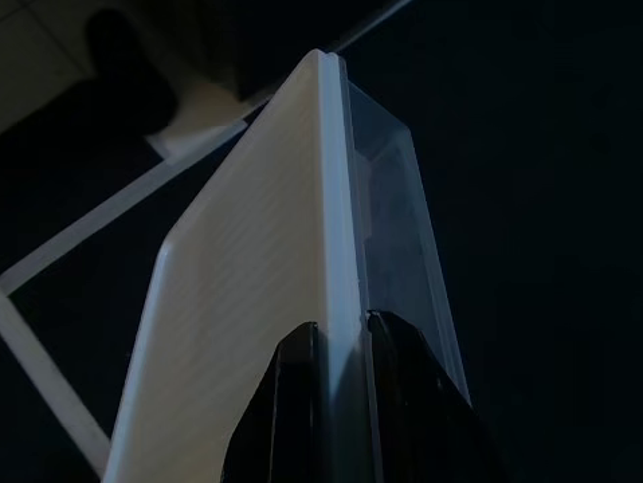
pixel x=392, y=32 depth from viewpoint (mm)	855
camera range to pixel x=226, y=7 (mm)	570
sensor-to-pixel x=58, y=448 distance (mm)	640
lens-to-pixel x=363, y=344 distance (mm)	107
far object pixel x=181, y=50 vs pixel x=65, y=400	pixel x=181, y=50
